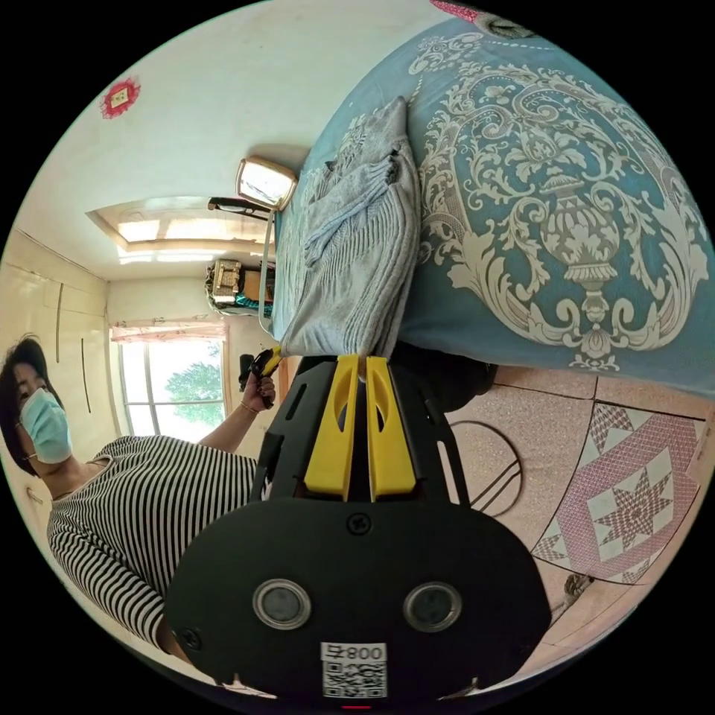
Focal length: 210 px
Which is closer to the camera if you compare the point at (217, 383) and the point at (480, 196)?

The point at (480, 196) is nearer.

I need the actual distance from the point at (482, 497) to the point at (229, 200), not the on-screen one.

My estimate is 2305 mm.

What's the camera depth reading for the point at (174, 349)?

Estimated at 2655 mm.

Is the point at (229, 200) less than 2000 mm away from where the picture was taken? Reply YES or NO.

YES

